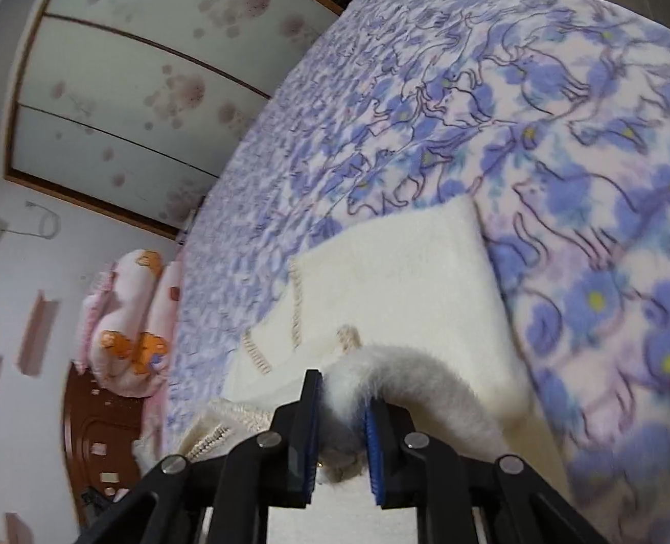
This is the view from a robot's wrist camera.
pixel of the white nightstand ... not visible
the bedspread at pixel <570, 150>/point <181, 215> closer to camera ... the bedspread at pixel <570, 150>
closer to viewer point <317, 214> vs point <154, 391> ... point <317, 214>
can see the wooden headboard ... yes
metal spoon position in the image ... not in this picture
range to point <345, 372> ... 11.1 centimetres
